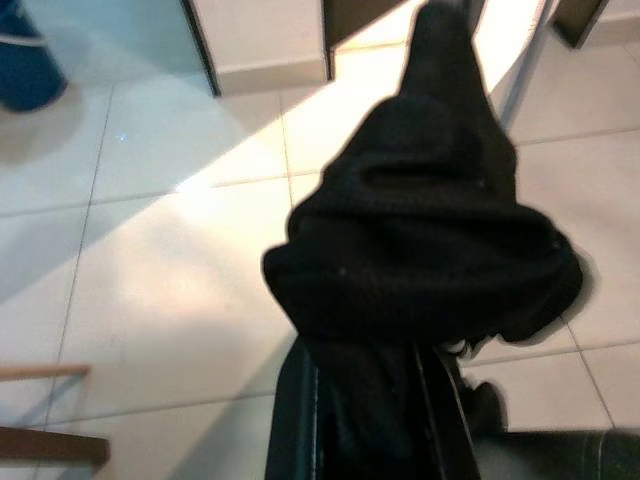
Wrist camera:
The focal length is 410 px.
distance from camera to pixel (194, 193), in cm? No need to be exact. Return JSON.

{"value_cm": 111}

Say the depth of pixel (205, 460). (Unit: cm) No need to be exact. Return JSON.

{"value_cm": 81}

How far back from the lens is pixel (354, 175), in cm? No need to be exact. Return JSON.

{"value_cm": 7}

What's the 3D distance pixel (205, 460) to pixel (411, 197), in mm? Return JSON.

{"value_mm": 905}

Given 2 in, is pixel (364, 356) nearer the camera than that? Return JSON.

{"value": false}

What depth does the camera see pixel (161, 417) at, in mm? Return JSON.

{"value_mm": 854}

